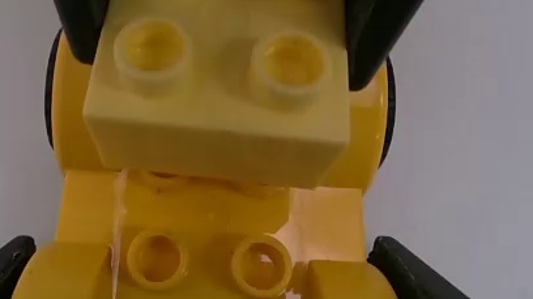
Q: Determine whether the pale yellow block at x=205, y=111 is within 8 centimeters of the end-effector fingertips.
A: Yes
